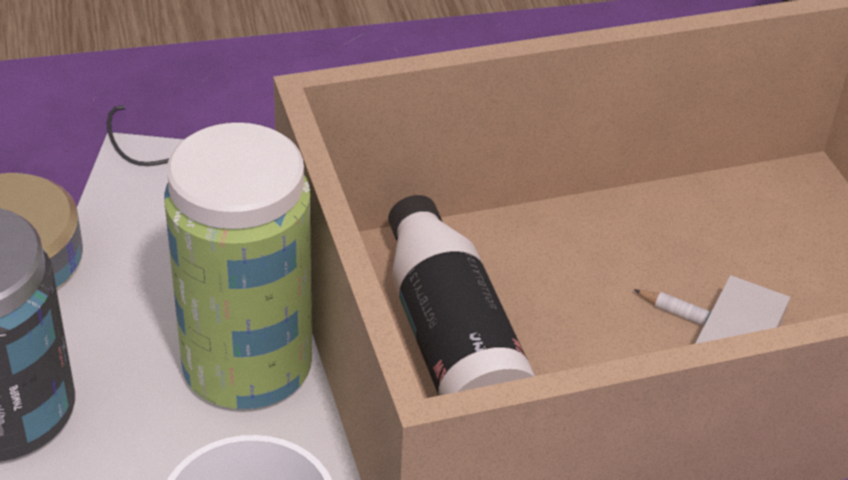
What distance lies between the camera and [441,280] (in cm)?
81.0

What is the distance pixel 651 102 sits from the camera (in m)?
0.908

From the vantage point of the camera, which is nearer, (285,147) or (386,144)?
(285,147)

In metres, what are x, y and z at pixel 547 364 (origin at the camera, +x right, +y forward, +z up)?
(0.070, 0.836, -0.070)

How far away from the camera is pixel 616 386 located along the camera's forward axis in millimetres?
674

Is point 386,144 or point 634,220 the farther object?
point 634,220

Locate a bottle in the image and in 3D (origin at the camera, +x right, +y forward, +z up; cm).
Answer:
(451, 303), at (1.5, 79.8, -3.4)

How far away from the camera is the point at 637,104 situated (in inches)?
35.65

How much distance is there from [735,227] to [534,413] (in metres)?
0.308

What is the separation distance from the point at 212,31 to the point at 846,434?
158.9cm

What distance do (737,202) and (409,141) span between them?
0.732ft

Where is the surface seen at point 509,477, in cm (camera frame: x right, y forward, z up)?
(4.0, 69.8, -11.2)

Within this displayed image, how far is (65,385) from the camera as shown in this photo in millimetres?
775

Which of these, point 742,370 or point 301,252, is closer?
point 742,370

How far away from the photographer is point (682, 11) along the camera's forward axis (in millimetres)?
1103

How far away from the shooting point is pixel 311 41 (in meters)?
1.056

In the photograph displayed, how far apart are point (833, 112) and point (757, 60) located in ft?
0.278

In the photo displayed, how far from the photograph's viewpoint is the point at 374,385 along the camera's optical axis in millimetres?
696
